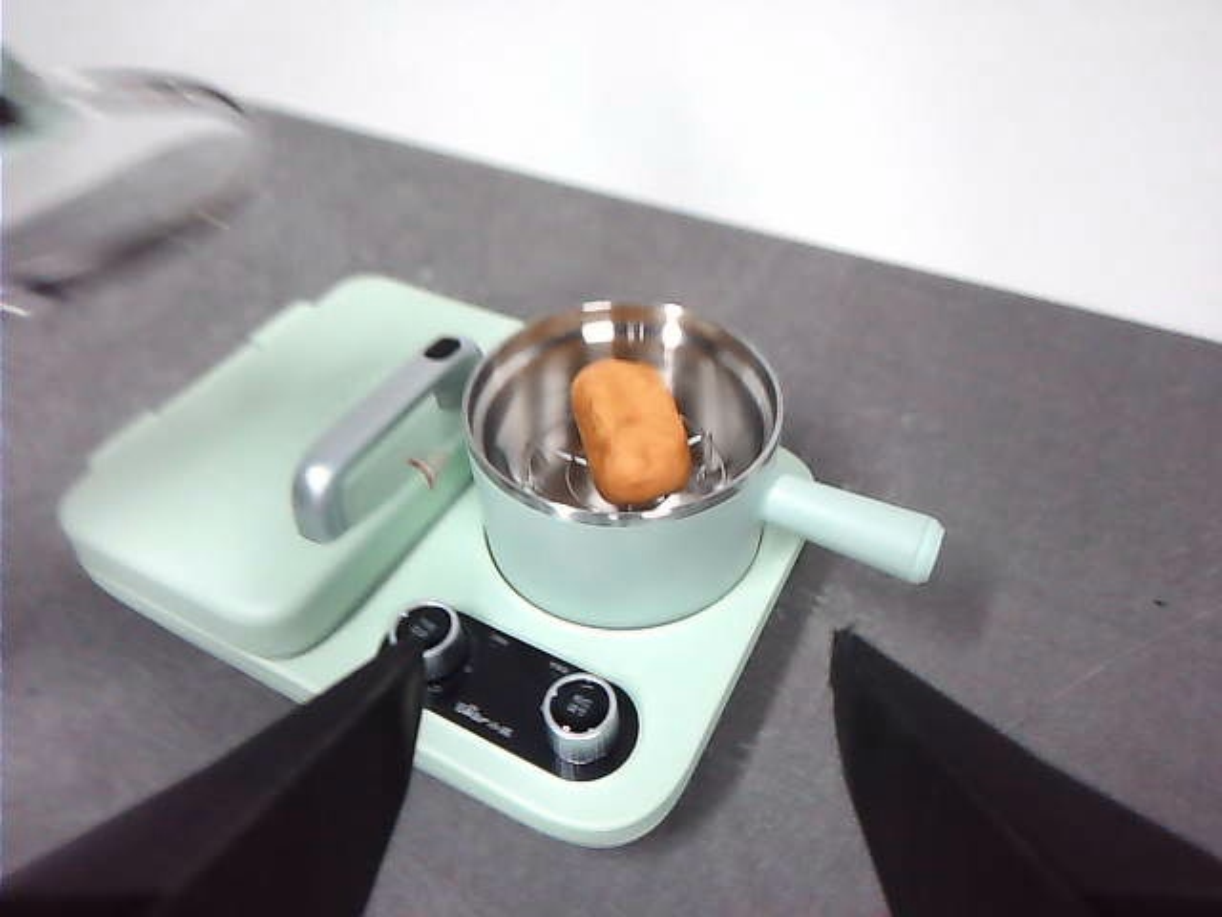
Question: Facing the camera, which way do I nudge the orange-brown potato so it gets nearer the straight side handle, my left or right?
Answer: Left

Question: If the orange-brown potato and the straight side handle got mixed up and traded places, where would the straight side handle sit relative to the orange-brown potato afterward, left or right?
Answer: Left

